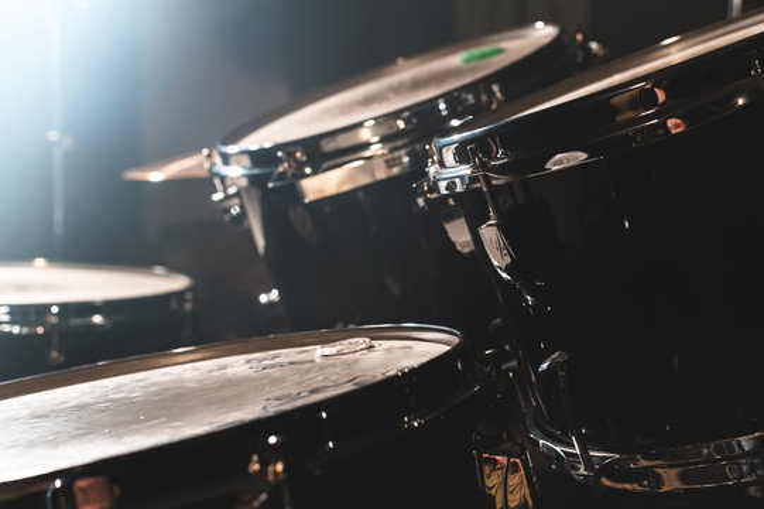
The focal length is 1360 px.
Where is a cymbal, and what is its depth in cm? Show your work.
Position in the image: (170, 168)
Edge pixels: (122, 177), (204, 164)
Size in pixels = sqrt((204 - 122)**2 + (177 - 164)**2) = 83 px
Real size ~ 8.7 cm
Distance from the camera = focal length * real size / size in pixels = 1360 * 8.7 / 83 = 142.6 cm
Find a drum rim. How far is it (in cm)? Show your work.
Position in the image: (394, 142)
Edge pixels: (213, 176), (572, 51)
Size in pixels = sqrt((572 - 213)**2 + (176 - 51)**2) = 380 px
Real size ~ 30.6 cm
Distance from the camera = focal length * real size / size in pixels = 1360 * 30.6 / 380 = 109.5 cm
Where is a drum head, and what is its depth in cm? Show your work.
Position in the image: (401, 86)
Edge pixels: (223, 143), (557, 30)
Size in pixels = sqrt((557 - 223)**2 + (143 - 30)**2) = 353 px
Real size ~ 32.6 cm
Distance from the camera = focal length * real size / size in pixels = 1360 * 32.6 / 353 = 125.6 cm
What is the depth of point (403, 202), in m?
1.062
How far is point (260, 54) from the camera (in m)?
1.912
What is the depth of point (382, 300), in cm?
109.1
